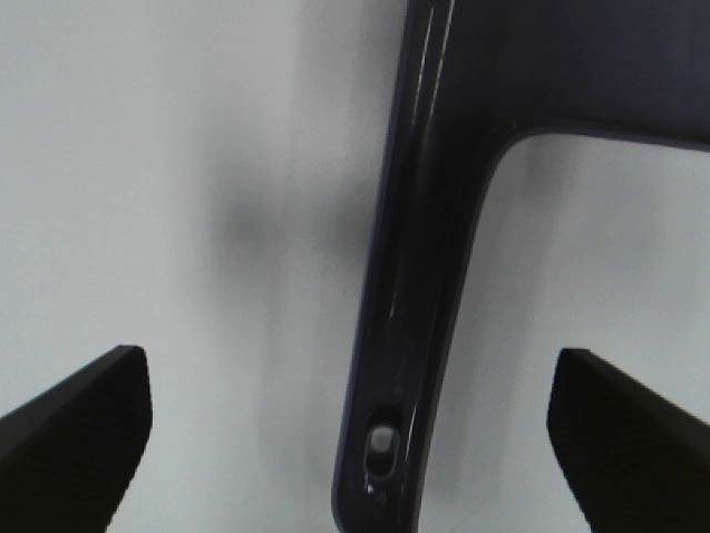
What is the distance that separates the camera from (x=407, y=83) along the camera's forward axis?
0.534 feet

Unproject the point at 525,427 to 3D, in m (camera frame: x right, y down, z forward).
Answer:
(0.059, 0.055, 0.193)

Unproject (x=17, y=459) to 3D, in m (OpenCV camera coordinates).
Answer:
(-0.046, 0.026, 0.076)

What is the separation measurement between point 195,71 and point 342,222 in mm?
66

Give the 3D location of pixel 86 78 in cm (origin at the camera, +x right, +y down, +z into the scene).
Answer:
(-8.5, -6.0, 17.3)

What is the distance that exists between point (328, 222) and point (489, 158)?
55 mm

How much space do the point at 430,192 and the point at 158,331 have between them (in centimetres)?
10.7

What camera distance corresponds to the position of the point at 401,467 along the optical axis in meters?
0.19

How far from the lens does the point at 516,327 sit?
0.607 ft

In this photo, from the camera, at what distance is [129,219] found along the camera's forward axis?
0.18m

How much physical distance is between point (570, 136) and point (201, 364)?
144mm

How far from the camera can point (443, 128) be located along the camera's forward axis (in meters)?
0.17

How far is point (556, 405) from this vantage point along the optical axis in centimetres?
12.1

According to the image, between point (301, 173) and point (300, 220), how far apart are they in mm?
15

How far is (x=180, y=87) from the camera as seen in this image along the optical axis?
172 mm

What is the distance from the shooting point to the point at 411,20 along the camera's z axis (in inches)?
6.27

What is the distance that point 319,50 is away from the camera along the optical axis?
0.545 feet
